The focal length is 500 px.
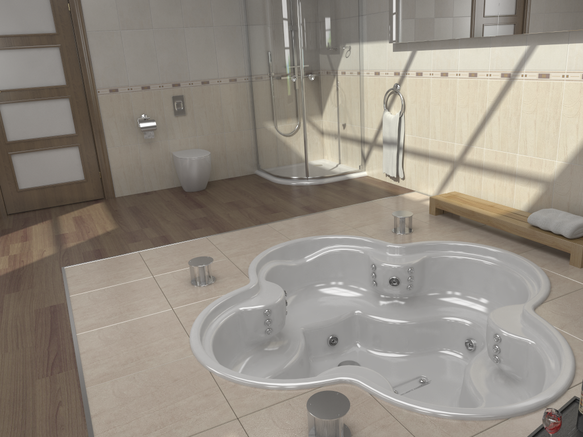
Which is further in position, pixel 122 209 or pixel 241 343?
pixel 122 209

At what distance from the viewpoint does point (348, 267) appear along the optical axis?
358cm

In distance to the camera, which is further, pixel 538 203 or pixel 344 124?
pixel 344 124

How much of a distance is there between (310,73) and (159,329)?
308 centimetres

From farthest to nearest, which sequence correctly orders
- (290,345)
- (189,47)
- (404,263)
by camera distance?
1. (189,47)
2. (404,263)
3. (290,345)

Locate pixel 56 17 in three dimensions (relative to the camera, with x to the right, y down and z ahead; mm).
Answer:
(-2089, -1781, 4480)

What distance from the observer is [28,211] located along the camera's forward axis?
478 centimetres

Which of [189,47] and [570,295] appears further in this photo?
[189,47]

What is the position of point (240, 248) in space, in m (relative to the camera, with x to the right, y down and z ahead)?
(-0.36, 0.21, 3.53)

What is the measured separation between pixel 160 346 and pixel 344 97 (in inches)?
132

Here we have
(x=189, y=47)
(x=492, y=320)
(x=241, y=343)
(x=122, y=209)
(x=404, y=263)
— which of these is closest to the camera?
(x=492, y=320)

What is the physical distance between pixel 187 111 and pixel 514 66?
3.13 meters

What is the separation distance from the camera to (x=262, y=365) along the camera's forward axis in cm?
286

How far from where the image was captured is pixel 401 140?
4635mm

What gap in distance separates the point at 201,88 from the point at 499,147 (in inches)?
118

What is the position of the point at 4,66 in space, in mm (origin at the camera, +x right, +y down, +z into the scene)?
(-2511, -1331, 4414)

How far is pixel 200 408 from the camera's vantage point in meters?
1.95

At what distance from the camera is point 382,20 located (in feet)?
15.0

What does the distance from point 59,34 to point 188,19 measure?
47.2 inches

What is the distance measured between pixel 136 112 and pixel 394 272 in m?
3.12

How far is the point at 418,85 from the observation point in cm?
433

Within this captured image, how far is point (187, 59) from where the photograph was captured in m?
5.06

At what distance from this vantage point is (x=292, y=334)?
3.16 m
